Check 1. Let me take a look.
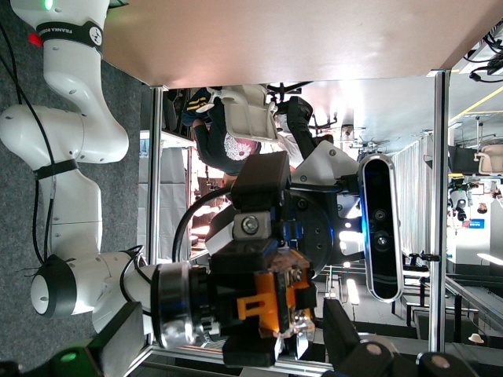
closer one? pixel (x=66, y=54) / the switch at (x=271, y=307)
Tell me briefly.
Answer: Should be the switch at (x=271, y=307).
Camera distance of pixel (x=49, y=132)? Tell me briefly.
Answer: It's roughly 0.584 m from the lens.
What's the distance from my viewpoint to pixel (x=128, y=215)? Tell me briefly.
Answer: Its depth is about 1.373 m.
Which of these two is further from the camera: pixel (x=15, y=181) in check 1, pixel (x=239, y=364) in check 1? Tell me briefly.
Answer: It's pixel (x=15, y=181) in check 1.
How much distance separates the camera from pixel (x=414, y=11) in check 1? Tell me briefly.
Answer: Pixel (x=414, y=11) in check 1 sits about 0.778 m away.
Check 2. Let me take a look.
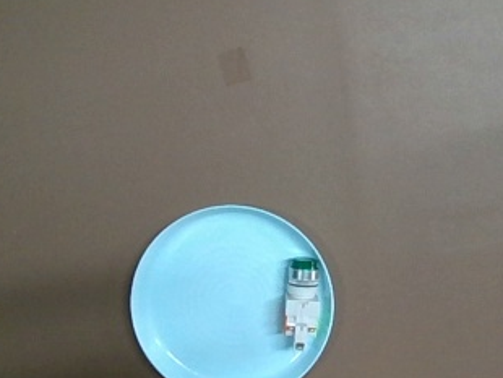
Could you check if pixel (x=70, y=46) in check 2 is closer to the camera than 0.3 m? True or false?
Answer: False
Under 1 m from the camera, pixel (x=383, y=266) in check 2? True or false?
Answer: True
